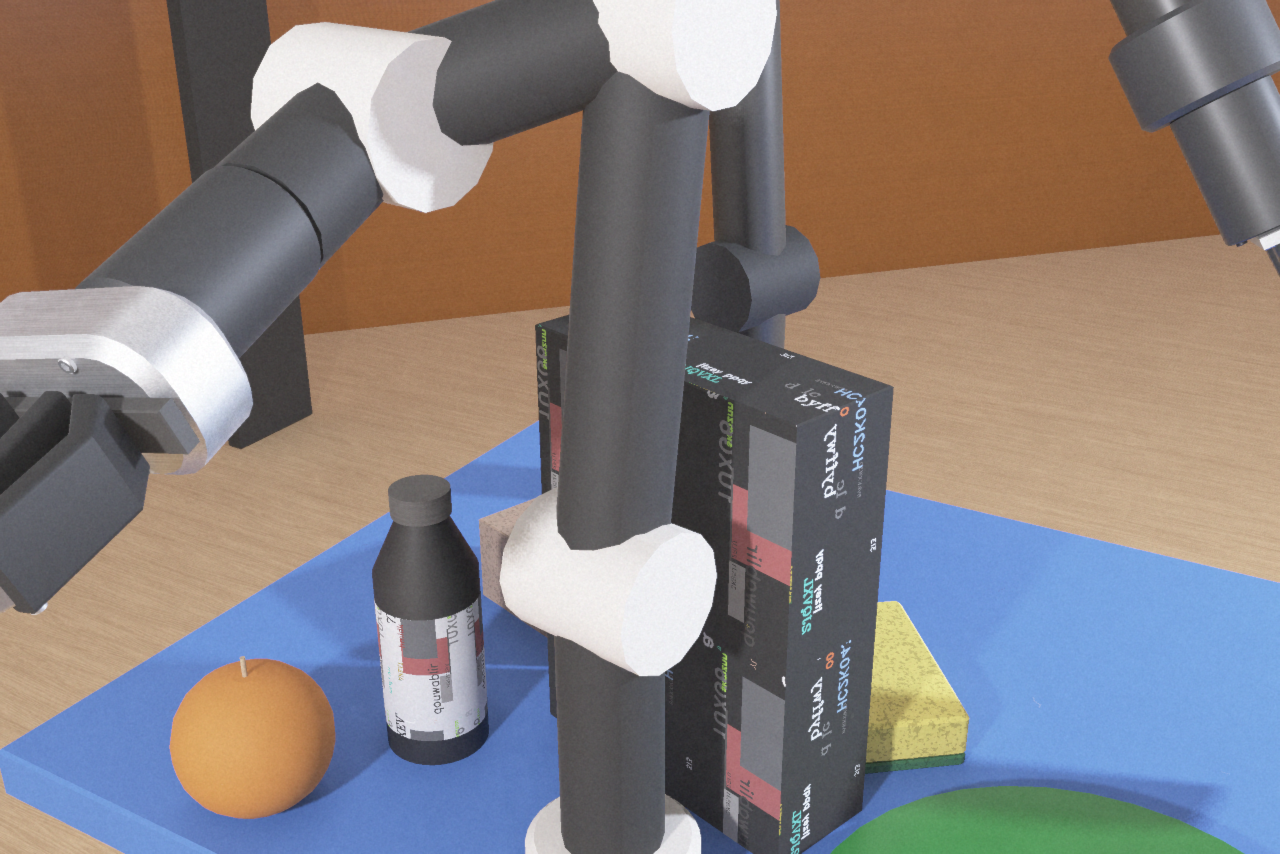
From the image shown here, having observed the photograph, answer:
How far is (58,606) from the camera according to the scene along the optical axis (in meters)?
2.354

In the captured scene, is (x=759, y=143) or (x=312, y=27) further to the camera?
(x=759, y=143)

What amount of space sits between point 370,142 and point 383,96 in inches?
0.61

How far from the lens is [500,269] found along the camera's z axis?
3.699 m

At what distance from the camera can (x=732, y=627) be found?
59.6 centimetres

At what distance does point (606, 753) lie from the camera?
0.551 meters

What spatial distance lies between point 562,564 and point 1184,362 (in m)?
3.179

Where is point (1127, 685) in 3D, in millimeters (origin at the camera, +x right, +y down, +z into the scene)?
(269, 143, 753)

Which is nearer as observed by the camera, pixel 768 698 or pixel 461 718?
pixel 768 698

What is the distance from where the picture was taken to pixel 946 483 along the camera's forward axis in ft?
9.087

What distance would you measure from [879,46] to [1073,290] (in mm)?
886

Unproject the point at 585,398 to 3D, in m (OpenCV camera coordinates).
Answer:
(-0.020, -0.010, 0.502)

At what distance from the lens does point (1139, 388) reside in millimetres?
3226

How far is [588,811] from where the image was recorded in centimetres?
56.5

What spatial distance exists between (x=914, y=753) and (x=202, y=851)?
1.136 ft

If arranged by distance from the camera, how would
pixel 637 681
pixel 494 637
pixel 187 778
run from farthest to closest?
pixel 494 637
pixel 187 778
pixel 637 681

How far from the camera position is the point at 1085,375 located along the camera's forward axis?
3303mm
